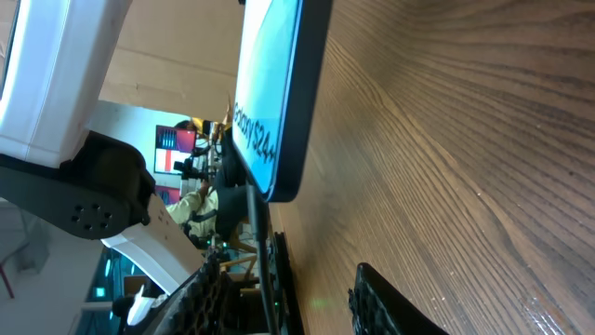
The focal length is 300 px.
Estimate how far the phone sits to the left or right of the gripper tips. (in mm)
3 mm to the left
Per the end effector's camera, does it need to go up or down to point at the phone?
up
